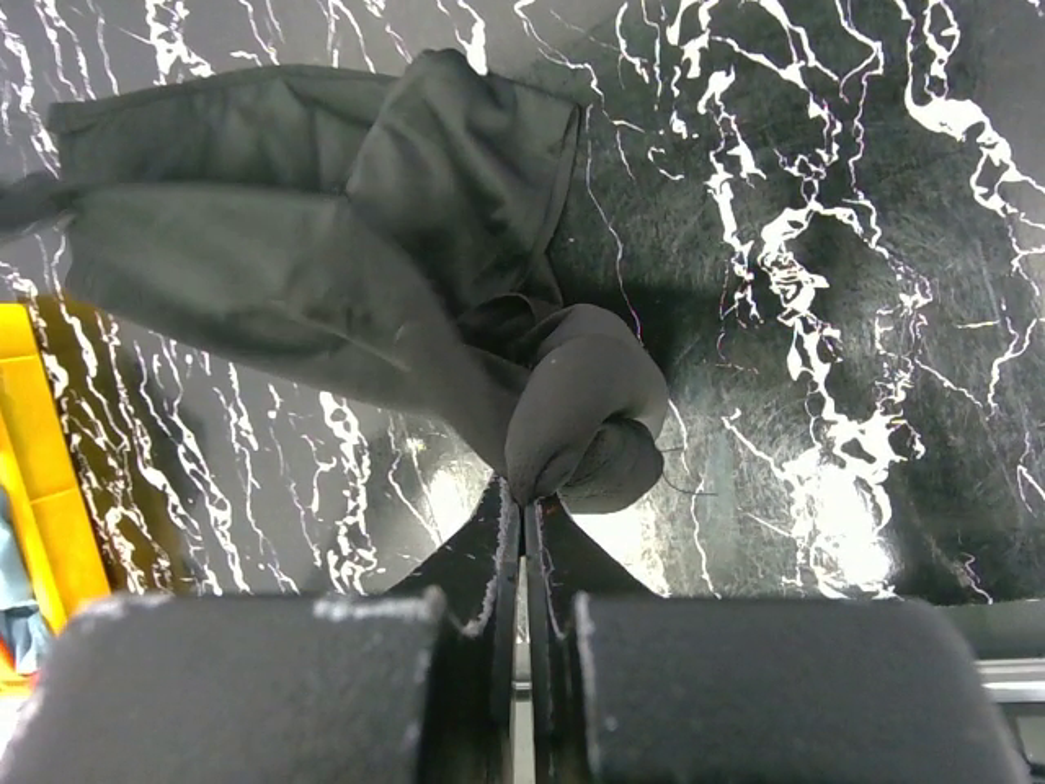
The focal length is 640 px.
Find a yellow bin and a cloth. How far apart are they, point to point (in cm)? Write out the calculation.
Yellow bin: pixel (38, 477), depth ≈ 55.3 cm
Cloth: pixel (335, 229), depth ≈ 40.0 cm
Difference in the image plane ≈ 35.4 cm
Depth difference = 55.3 − 40.0 = 15.3 cm
Total distance = √(difference in the image plane² + depth difference²) = √(35.4² + 15.3²) = 38.6 cm
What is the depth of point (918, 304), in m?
0.301
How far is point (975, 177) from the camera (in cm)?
28.2
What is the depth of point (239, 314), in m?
0.443
